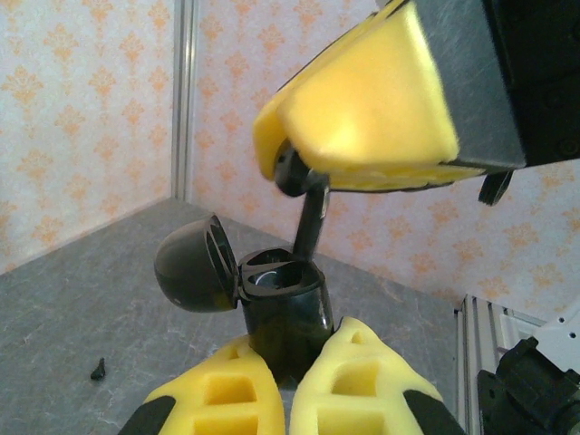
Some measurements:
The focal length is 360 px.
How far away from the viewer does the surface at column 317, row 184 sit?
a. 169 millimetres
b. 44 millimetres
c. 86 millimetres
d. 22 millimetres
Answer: c. 86 millimetres
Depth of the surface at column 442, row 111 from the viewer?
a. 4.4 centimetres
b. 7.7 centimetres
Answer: b. 7.7 centimetres
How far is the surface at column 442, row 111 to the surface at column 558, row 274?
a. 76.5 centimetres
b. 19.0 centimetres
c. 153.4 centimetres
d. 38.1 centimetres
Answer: a. 76.5 centimetres
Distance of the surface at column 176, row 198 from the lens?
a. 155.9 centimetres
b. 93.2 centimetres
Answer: b. 93.2 centimetres
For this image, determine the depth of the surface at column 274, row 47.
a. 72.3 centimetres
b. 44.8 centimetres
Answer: a. 72.3 centimetres
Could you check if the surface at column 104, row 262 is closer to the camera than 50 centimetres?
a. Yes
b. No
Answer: b. No
